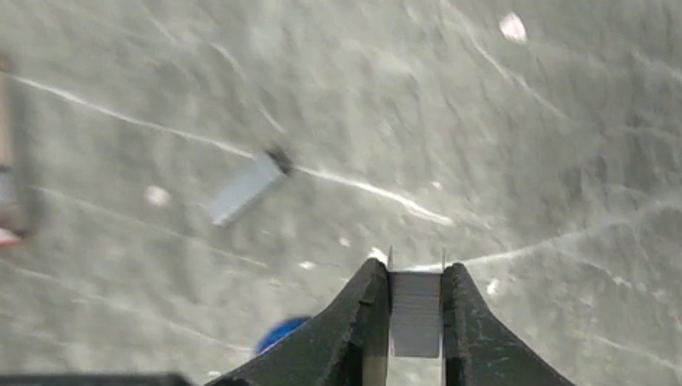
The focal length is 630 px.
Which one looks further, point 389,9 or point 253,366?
point 389,9

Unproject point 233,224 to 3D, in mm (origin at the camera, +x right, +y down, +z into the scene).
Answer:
(-42, 13, 264)

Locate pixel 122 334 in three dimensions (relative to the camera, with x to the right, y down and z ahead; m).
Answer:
(-0.088, 0.058, 0.273)

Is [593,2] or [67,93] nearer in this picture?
[593,2]

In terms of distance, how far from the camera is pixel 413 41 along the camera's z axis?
25.0cm

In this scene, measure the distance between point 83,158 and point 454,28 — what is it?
0.533 feet

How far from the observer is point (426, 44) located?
0.249 meters

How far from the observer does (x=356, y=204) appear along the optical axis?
253mm

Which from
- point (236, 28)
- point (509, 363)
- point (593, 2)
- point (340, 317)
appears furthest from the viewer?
point (236, 28)

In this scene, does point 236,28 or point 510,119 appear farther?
point 236,28

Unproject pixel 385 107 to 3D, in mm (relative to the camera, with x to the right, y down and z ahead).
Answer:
(18, -34, 252)

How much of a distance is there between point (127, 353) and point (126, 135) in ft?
0.295

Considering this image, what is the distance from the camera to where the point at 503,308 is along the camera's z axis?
0.785 feet

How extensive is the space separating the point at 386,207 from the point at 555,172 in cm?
6.9

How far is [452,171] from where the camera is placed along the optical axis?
0.245 metres

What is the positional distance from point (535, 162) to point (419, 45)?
0.066m

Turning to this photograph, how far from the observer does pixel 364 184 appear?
25.3 cm

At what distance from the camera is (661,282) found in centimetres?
22.6

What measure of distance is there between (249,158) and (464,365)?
0.191 meters

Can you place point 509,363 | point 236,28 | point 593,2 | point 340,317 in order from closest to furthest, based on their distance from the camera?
point 509,363
point 340,317
point 593,2
point 236,28

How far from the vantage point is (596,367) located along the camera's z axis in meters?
0.231

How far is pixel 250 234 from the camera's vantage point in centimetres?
26.2

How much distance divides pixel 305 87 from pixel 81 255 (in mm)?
116
